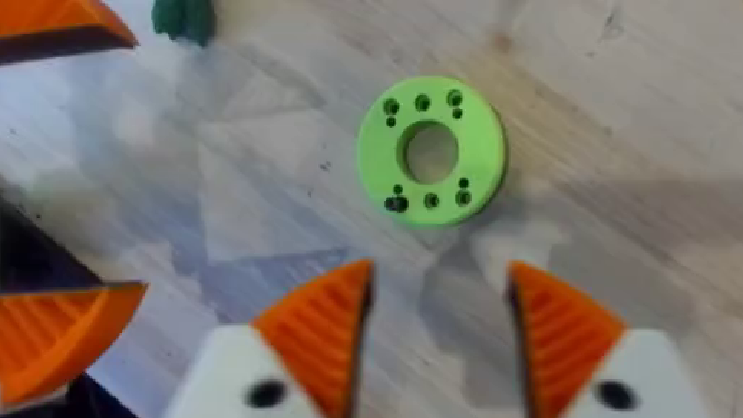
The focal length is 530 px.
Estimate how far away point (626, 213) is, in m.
0.31
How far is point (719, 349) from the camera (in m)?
0.30
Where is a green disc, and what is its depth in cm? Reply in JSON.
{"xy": [428, 99], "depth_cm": 31.3}
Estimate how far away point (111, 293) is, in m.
0.18
